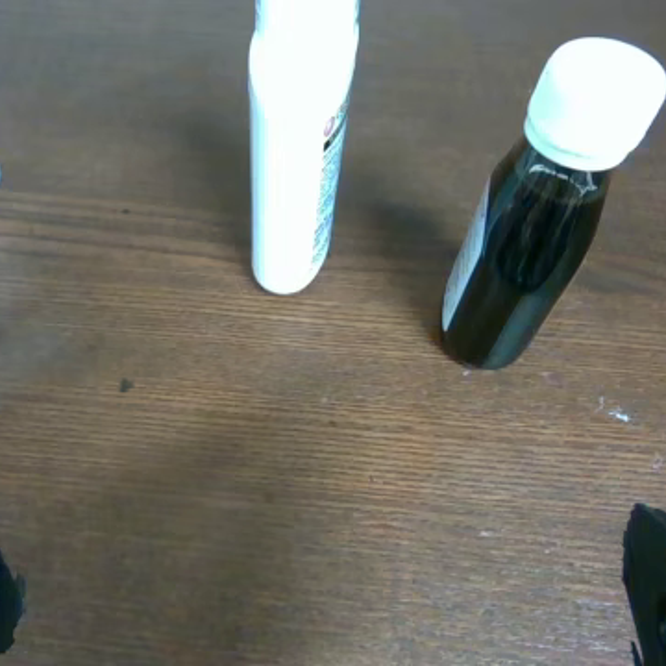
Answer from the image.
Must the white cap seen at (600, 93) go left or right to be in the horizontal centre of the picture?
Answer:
Left.
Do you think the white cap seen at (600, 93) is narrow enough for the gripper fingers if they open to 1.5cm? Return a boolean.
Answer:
False
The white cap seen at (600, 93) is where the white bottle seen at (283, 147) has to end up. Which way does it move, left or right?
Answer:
Right.
